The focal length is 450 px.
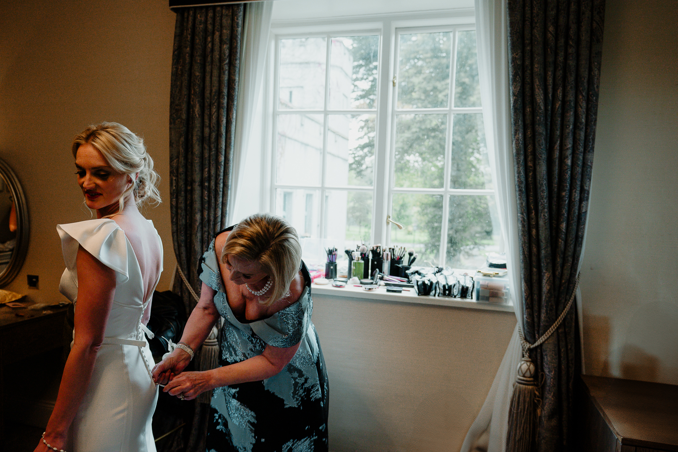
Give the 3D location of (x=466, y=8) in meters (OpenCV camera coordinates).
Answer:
(0.67, -1.14, 2.42)

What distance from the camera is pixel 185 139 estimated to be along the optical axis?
237 cm

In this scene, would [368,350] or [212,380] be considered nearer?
[212,380]

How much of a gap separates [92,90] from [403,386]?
2.43m

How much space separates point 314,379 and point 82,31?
2468 mm

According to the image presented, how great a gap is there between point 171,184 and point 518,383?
1950 mm

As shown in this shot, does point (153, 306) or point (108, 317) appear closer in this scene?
point (108, 317)

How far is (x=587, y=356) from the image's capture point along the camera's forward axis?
2.06 m

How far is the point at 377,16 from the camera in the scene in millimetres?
2560

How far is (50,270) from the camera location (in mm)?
2825

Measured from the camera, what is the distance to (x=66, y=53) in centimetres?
271

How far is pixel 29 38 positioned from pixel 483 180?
9.37 feet

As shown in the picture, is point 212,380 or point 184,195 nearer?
point 212,380

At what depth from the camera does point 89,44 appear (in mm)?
2664

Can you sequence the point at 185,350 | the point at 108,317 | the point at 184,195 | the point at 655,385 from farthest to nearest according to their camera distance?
1. the point at 184,195
2. the point at 655,385
3. the point at 185,350
4. the point at 108,317

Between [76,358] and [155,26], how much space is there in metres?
2.02

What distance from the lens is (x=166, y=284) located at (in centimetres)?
260

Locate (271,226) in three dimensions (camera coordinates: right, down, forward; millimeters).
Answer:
(-207, 3, 1378)

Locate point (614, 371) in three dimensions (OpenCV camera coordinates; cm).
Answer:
(122, 64, 204)

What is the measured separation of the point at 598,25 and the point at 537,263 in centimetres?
100

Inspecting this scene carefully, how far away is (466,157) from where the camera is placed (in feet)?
8.22

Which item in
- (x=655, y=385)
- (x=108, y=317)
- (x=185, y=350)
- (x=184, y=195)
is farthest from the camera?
(x=184, y=195)

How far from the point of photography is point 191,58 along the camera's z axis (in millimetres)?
2372
